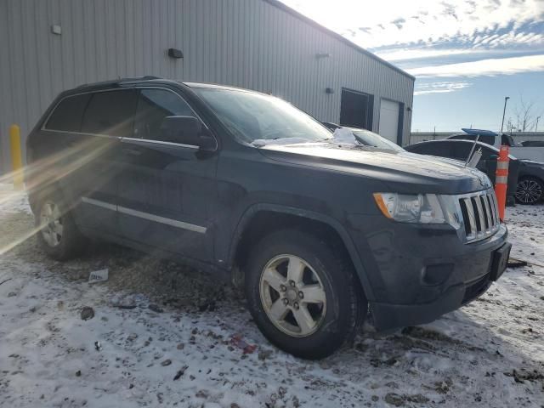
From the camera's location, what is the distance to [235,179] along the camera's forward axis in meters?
2.62

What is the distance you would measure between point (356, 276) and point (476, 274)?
0.70m

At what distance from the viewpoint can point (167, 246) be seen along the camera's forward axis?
306 cm

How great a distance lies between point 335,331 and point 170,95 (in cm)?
220

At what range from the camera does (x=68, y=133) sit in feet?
13.1

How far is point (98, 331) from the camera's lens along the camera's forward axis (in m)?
2.77

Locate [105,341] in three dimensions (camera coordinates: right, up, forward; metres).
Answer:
(-1.09, -0.90, 2.65)

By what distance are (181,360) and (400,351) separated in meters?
1.41

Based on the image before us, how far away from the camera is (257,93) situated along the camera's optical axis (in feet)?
12.5

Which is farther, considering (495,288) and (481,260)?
(495,288)

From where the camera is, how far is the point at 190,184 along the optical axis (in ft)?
9.36

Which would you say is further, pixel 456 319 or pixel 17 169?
pixel 17 169

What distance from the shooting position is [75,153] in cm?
381

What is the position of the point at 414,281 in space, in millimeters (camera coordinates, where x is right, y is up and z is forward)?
(747, -408, 2111)

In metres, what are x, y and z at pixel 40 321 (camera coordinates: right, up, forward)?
(-1.66, -0.85, 2.89)

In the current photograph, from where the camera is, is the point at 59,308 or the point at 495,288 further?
the point at 495,288

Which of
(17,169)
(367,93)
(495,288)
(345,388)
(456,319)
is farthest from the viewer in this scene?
(367,93)

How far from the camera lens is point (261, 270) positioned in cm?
256

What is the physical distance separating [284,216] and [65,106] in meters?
3.01

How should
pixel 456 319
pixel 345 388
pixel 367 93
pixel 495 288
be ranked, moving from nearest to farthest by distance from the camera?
1. pixel 345 388
2. pixel 456 319
3. pixel 495 288
4. pixel 367 93

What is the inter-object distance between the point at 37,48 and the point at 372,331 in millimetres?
8753

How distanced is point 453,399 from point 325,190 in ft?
4.33

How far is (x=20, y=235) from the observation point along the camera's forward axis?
201 inches
